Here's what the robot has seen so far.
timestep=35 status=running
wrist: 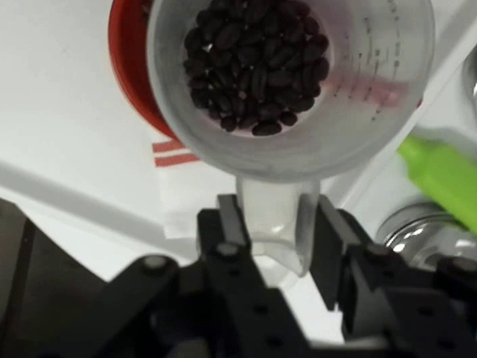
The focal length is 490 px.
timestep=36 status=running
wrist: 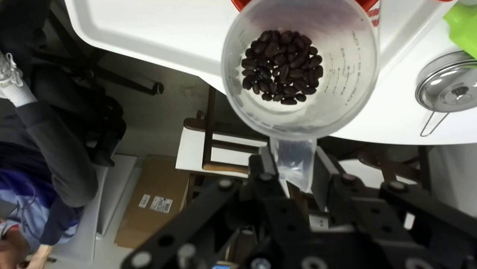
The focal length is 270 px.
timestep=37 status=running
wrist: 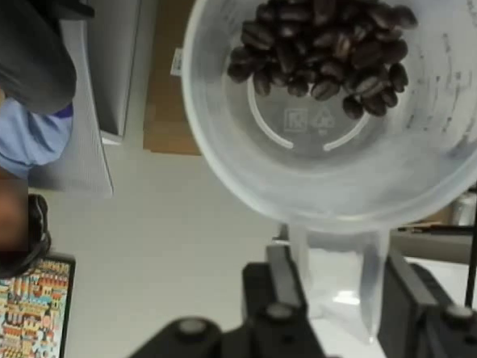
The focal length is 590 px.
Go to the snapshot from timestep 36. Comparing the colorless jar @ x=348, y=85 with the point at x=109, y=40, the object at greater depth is the point at x=109, y=40.
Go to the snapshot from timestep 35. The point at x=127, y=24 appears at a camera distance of 13.3 inches.
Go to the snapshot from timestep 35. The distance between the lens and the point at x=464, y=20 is 14.8 inches.
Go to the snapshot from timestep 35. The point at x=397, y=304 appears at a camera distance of 4.1 inches.
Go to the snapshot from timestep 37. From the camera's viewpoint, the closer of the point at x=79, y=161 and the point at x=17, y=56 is the point at x=17, y=56.
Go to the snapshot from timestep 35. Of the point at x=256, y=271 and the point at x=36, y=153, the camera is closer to the point at x=256, y=271.
